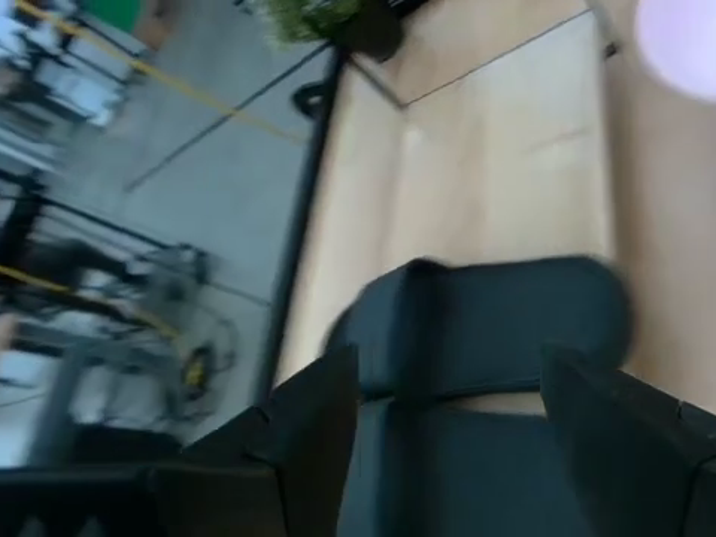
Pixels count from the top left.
**Give the depth of point (39, 418) relative to the camera. In millimeters, please.**
2295 mm

**How far away from the viewer does point (318, 191) sit (millimeters)?**
651 mm

**What's the range from the camera to point (669, 26) (millimeters)?**
319 mm

**How much distance separates the camera from point (537, 476) (millimeters)?**
237 mm

**Would you say point (561, 325) or point (143, 390) is farther from the camera?**
point (143, 390)

